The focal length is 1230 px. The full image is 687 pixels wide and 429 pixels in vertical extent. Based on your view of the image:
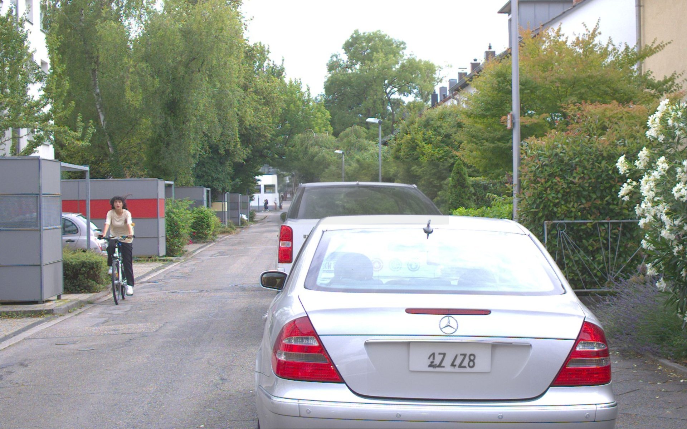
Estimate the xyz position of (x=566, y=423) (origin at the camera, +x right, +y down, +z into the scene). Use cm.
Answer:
(99, 93, 540)

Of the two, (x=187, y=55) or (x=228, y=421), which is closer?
(x=228, y=421)

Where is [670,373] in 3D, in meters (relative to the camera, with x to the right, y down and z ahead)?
(2.72, 1.34, 10.13)

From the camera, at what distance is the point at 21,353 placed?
13.3 metres

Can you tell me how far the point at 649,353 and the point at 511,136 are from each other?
8726mm

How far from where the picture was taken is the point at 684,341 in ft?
35.1

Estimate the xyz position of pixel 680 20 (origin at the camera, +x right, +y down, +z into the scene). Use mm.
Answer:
(6227, -3467, 22488)

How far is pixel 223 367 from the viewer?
11.3 meters

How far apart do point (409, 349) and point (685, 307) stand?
18.5ft

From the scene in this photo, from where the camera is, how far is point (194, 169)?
179 feet

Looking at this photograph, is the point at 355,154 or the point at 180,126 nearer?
the point at 180,126

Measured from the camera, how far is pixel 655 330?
36.1 ft

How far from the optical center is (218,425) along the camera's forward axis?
8.48 meters

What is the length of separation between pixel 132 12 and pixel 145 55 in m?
3.31

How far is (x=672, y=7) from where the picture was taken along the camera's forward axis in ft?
75.2

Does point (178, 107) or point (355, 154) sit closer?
point (178, 107)

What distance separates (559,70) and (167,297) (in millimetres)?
7423

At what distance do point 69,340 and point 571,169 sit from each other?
640 cm

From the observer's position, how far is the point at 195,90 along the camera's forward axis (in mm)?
49081

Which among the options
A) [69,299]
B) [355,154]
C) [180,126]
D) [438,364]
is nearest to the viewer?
[438,364]

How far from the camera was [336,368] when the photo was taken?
5.62m

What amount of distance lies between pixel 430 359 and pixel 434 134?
3042 cm

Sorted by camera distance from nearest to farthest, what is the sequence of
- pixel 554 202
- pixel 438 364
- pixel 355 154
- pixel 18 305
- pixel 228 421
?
pixel 438 364, pixel 228 421, pixel 554 202, pixel 18 305, pixel 355 154
